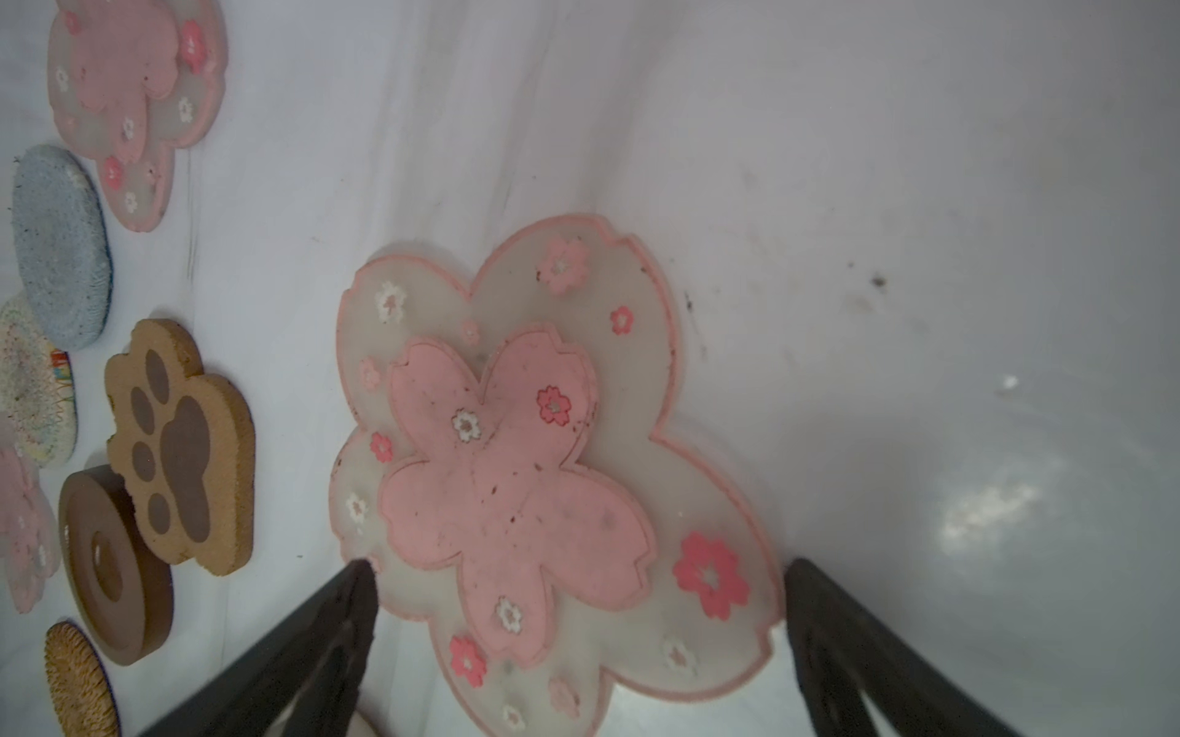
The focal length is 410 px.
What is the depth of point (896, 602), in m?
0.088
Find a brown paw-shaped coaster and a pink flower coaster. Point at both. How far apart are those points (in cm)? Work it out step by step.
Brown paw-shaped coaster: at (182, 441), depth ≈ 19.4 cm
Pink flower coaster: at (547, 530), depth ≈ 11.8 cm
Gap across the image ≈ 17.6 cm
Depth gap = 19.4 − 11.8 = 7.6 cm
Total distance = √(gap across the image² + depth gap²) = √(17.6² + 7.6²) = 19.2 cm
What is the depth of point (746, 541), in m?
0.098
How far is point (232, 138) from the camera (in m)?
0.164
